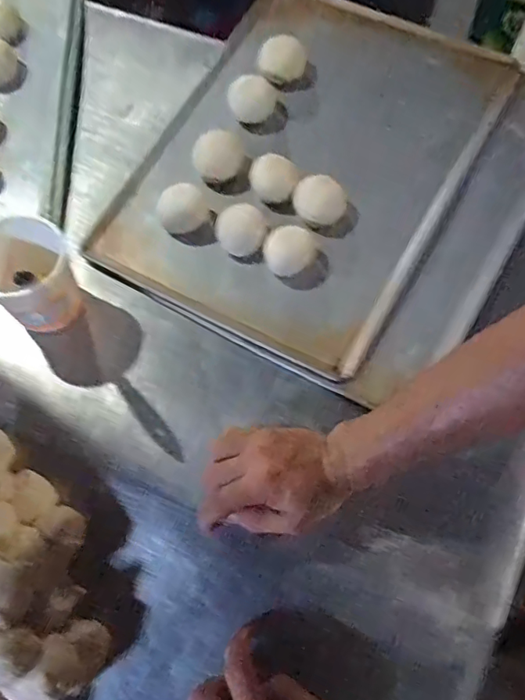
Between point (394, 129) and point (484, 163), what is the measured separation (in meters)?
0.108

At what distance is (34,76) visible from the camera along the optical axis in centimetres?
71.7

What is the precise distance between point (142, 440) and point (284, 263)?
23.9 cm

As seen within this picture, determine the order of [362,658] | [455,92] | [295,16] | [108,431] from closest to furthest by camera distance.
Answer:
[362,658] → [108,431] → [455,92] → [295,16]

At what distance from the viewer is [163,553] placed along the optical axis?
17.07 inches

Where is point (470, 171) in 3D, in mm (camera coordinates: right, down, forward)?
(230, -180, 622)

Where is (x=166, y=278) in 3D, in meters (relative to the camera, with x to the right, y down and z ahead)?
(-0.103, -0.064, 0.586)

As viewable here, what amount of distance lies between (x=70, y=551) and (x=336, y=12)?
688 mm

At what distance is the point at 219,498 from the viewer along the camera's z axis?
1.321ft

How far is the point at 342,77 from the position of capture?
681 millimetres

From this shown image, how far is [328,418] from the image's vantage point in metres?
0.500

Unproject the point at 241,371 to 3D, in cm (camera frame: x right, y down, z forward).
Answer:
(-2.1, 3.1, 53.1)

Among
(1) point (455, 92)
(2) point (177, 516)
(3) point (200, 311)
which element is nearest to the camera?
(2) point (177, 516)

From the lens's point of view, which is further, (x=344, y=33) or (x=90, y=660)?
(x=344, y=33)

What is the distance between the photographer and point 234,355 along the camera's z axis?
0.538 m

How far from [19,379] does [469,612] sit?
489mm

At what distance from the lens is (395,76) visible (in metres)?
0.674

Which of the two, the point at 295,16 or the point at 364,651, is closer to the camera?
the point at 364,651

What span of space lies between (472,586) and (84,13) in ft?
2.666

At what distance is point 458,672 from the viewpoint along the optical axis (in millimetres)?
367

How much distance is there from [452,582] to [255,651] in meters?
0.181

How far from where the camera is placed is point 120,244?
0.610 m

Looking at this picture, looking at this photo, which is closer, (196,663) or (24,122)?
(196,663)
